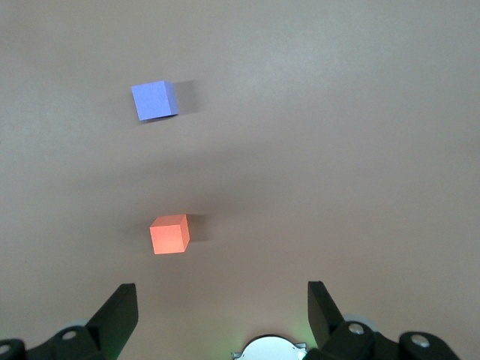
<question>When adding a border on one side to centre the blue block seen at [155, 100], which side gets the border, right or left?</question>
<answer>left</answer>
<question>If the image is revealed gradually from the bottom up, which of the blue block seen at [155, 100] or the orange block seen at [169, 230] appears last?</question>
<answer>the blue block</answer>
